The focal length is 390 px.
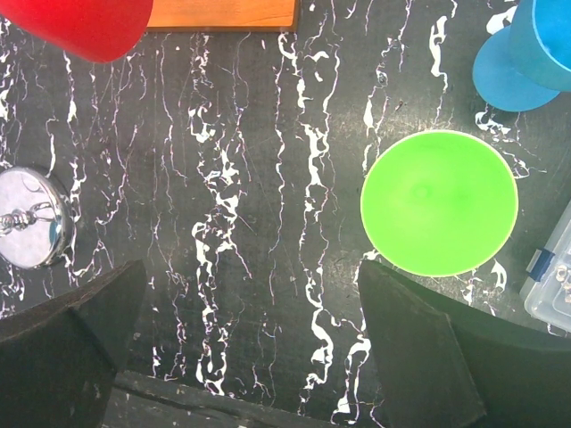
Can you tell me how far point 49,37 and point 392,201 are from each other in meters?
0.225

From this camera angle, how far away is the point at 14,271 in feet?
1.776

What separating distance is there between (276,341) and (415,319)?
36.9 centimetres

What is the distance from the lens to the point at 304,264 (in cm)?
42.4

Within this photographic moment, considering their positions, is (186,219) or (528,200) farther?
(186,219)

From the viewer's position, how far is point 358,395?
0.426 metres

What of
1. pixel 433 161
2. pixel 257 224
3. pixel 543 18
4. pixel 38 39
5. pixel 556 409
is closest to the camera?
pixel 556 409

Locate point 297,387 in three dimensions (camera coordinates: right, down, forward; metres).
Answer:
(0.013, 0.200, 0.444)

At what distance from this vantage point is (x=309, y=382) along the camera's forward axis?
0.439 m

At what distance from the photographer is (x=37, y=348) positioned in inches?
2.83

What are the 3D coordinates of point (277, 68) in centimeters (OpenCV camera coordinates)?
(-0.9, -15.2, 40.5)

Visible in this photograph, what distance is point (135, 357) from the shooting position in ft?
1.644

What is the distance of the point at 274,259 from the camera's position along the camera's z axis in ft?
1.417

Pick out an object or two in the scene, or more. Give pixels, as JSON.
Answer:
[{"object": "upright green glass", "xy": [439, 202]}]

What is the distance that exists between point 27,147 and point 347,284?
1.519 feet

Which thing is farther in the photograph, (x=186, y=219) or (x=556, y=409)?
(x=186, y=219)

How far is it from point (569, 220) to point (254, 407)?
0.377m

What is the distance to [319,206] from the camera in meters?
0.412
